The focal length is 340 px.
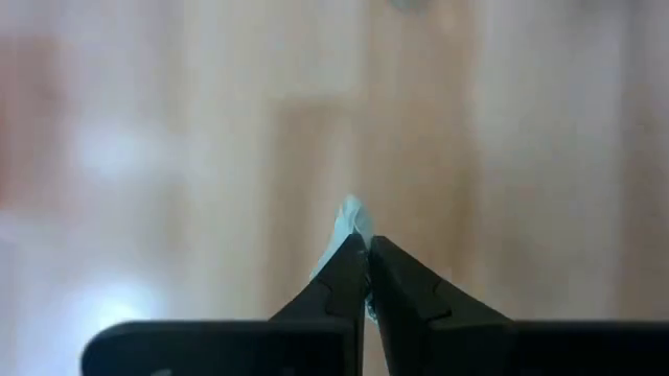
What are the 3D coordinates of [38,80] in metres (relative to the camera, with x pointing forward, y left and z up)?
(0.204, 0.182, 0.067)

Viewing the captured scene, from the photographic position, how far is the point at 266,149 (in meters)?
0.151

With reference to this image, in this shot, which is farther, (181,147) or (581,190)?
(181,147)

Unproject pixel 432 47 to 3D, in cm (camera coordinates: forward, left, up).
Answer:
(12.5, -3.5, 5.3)

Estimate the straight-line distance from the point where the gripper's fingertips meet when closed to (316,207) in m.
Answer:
0.041

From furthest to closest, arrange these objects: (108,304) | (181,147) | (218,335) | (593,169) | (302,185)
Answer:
(108,304)
(181,147)
(302,185)
(593,169)
(218,335)

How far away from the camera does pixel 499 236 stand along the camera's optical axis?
11.9 cm

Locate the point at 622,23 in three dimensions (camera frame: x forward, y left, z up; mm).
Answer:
(105, -89, 53)

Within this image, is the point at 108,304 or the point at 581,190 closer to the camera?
the point at 581,190

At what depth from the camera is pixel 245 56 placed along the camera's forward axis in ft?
0.502

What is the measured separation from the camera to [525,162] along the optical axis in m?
0.116

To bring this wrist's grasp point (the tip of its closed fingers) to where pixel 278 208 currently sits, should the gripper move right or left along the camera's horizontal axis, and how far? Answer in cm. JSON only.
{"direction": "left", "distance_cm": 3.6}

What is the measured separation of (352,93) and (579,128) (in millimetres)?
80

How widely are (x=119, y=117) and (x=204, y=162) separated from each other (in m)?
0.062

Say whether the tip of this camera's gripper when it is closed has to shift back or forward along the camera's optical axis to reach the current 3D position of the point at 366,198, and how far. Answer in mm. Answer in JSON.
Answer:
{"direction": "forward", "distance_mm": 26}

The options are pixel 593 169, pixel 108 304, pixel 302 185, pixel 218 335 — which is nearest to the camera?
pixel 218 335

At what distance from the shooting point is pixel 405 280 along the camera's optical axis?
0.074 metres

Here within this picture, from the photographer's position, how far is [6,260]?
21.8 cm

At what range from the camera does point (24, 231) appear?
212 mm

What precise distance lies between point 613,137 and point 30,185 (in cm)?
29.7

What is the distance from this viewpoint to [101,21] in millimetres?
184

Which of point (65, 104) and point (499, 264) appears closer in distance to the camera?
point (499, 264)

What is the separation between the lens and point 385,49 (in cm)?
13.1

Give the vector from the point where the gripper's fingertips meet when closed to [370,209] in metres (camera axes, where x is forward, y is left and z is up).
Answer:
(0.026, -0.003, 0.012)

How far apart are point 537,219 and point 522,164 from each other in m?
0.020

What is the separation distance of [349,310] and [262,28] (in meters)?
0.134

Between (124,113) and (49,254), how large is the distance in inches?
4.10
